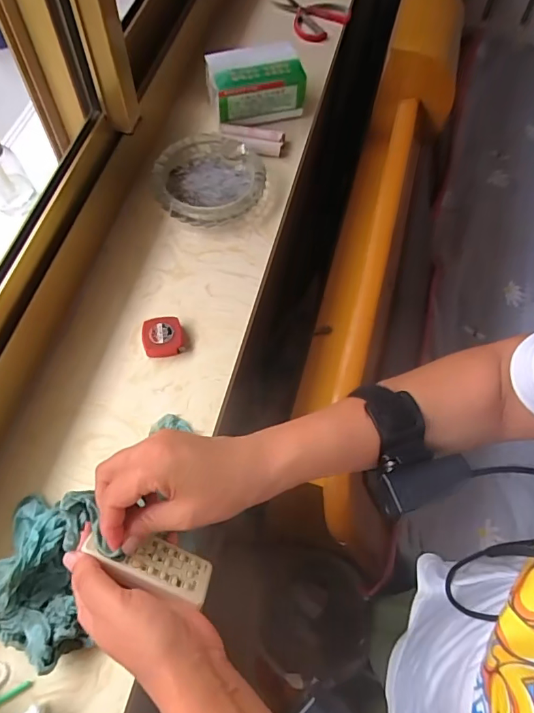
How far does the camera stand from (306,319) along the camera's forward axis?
142.3 cm

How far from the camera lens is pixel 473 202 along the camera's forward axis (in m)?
1.419

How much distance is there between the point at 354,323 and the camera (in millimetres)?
634

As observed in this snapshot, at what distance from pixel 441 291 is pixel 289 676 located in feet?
3.147

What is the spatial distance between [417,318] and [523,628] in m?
0.980

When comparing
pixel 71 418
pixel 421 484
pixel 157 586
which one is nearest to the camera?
pixel 157 586

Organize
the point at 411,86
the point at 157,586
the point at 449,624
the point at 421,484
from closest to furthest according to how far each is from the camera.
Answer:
the point at 157,586 < the point at 421,484 < the point at 449,624 < the point at 411,86

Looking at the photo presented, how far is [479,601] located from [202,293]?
1.439 ft

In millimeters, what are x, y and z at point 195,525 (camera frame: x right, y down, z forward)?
(-50, 116, 303)

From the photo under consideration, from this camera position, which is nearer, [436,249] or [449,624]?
[449,624]

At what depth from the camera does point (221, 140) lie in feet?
2.281

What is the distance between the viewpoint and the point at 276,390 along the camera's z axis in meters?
1.309

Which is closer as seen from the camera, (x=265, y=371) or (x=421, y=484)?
(x=421, y=484)

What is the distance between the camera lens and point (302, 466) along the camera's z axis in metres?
0.322

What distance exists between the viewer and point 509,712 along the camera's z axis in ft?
0.723

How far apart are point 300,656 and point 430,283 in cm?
98.4

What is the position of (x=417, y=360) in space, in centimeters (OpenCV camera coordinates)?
(36.8, 1.6, 119.2)

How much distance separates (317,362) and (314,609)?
0.790 meters

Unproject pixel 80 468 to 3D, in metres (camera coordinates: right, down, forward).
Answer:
(-0.205, 0.123, 0.477)

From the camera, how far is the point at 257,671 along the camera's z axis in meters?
1.092

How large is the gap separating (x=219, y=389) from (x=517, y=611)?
346mm

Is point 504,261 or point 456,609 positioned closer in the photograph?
point 456,609

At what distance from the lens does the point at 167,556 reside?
1.076 feet
